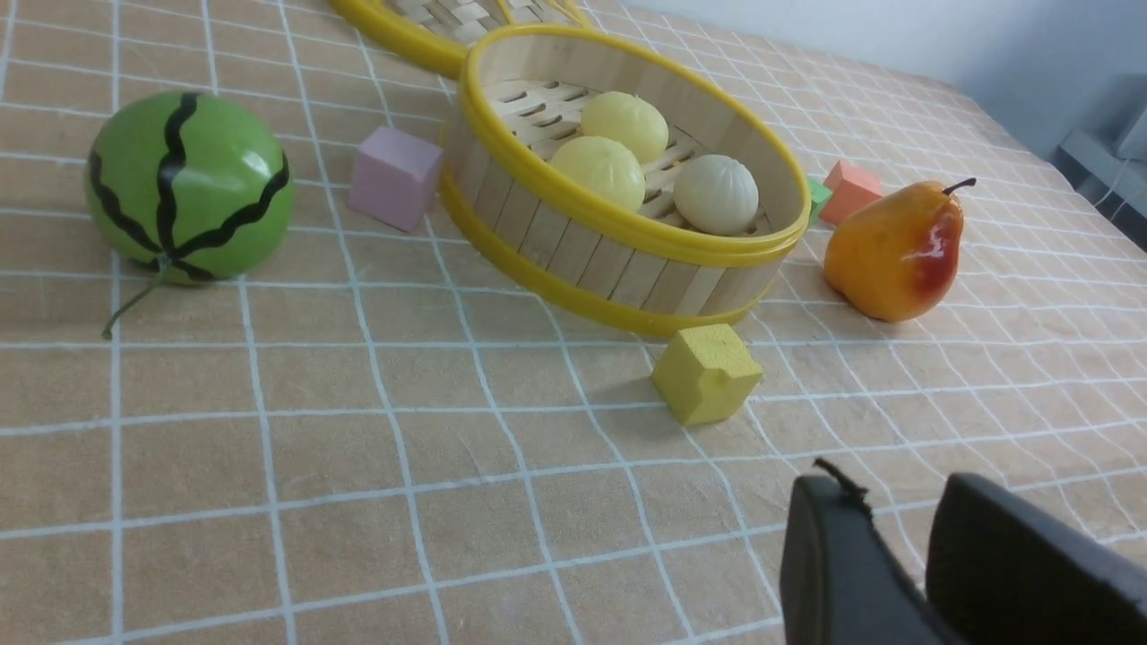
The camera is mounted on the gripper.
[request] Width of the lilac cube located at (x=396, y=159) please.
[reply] 1.7 in
